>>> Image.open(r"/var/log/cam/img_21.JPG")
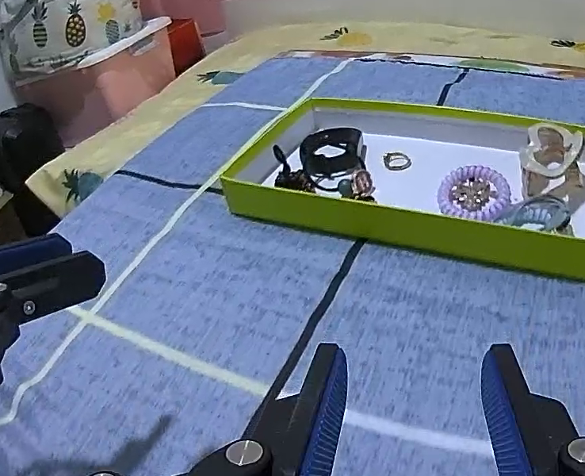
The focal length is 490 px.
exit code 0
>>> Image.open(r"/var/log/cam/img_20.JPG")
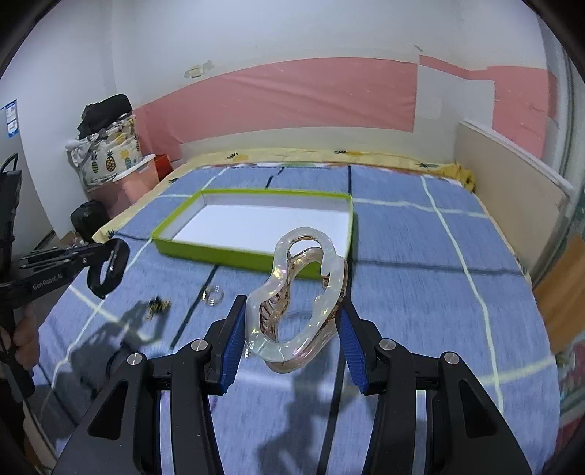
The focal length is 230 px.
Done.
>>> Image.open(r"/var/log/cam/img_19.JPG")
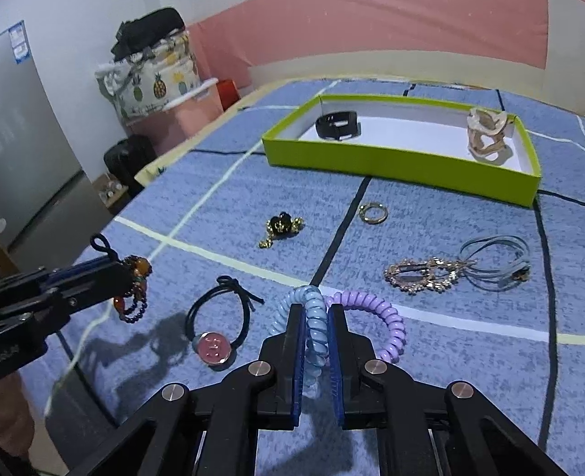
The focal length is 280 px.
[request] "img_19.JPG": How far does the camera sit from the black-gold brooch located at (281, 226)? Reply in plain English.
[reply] The black-gold brooch located at (281, 226) sits about 21.6 cm away.
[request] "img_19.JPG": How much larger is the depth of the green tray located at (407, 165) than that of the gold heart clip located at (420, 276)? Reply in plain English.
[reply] 5.6 cm more distance.
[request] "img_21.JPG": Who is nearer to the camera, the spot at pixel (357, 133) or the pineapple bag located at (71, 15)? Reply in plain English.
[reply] That would be the spot at pixel (357, 133).
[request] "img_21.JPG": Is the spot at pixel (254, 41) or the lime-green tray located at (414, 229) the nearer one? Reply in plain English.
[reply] The closer one is the lime-green tray located at (414, 229).
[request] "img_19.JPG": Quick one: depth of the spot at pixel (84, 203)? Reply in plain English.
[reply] That's 92.2 cm.
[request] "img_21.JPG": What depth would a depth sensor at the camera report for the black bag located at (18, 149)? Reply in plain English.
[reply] Looks like 139.1 cm.
